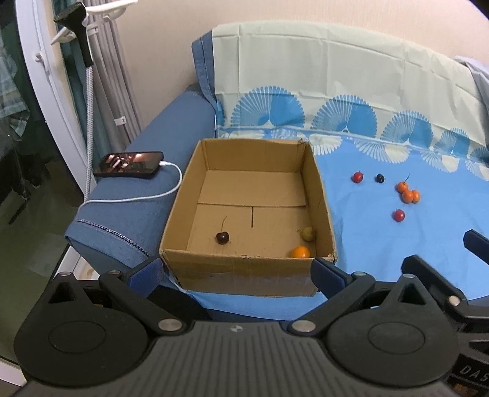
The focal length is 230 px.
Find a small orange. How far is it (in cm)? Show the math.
Location: (301, 251)
Edge pixels: (290, 252), (310, 252)
Span in pixels = 310 − 290 = 20 px
Real span ≈ 3.7 cm
Distance = focal length × real span ÷ span in pixels = 230 × 3.7 ÷ 20 = 42.5 cm
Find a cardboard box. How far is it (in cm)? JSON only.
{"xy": [265, 186], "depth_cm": 57.2}
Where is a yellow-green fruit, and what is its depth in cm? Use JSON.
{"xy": [308, 233], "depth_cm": 44.1}
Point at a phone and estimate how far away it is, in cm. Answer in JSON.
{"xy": [136, 164], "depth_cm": 43.3}
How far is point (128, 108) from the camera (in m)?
0.93
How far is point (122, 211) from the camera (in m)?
0.36
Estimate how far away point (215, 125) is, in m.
0.75
